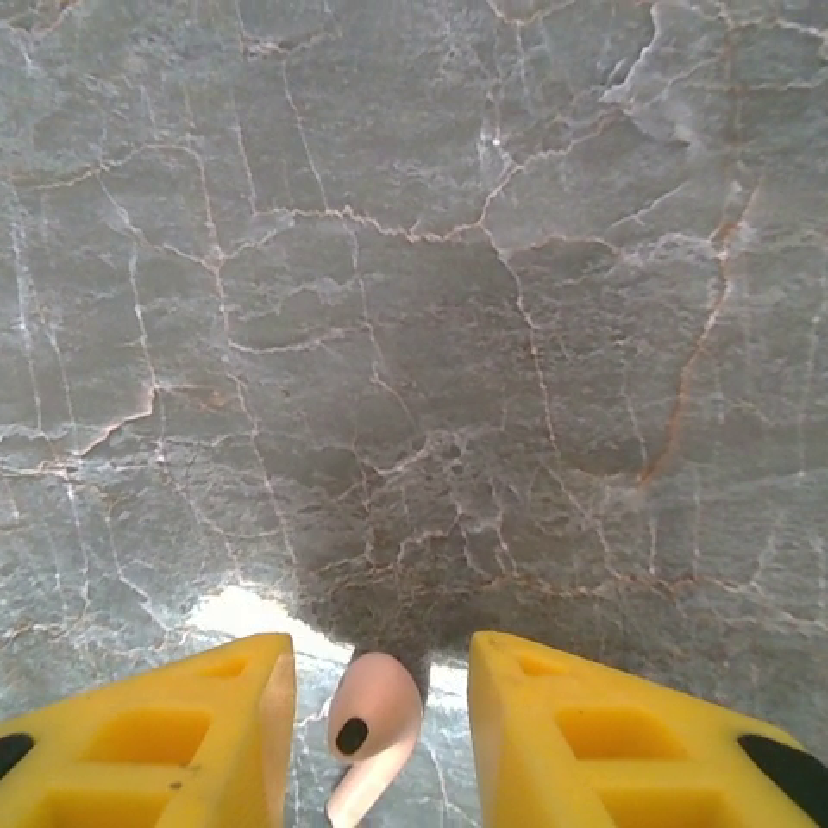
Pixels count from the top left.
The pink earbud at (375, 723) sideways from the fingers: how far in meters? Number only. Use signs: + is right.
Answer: -0.001
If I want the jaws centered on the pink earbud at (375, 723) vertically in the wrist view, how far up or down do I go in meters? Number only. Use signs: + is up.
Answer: -0.005
